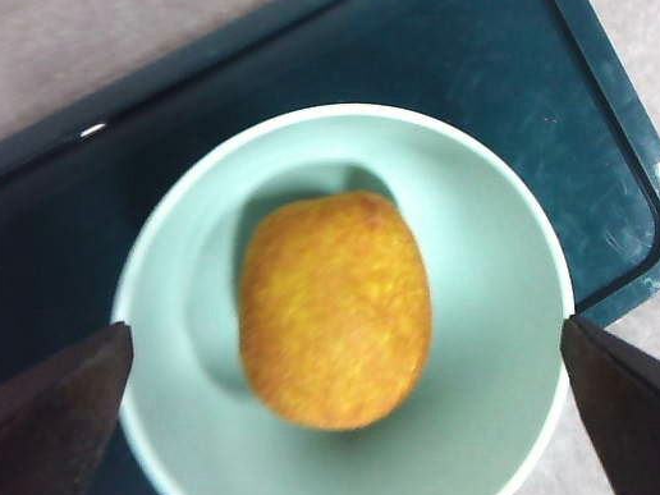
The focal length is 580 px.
> Determine the displacement, expressed in the gripper frame, that brings the fingertips to the dark teal plate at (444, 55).
1) 0.03 m right; 0.04 m down; 0.12 m forward
2) 0.03 m left; 0.04 m up; 0.12 m forward
3) 0.03 m left; 0.04 m down; 0.12 m forward
4) 0.03 m right; 0.04 m up; 0.12 m forward
4
> Tool tip moves 0.12 m along its heading. Still short of the teal-green bowl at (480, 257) afterwards?
1) No
2) Yes
1
> How much left-right adjustment before the fingers are lined up with the teal-green bowl?
1) 0.04 m left
2) 0.04 m right
2
> How far in front of the end effector tip, along its axis, is the golden-brown fruit?
1) 0.03 m
2) 0.02 m
1
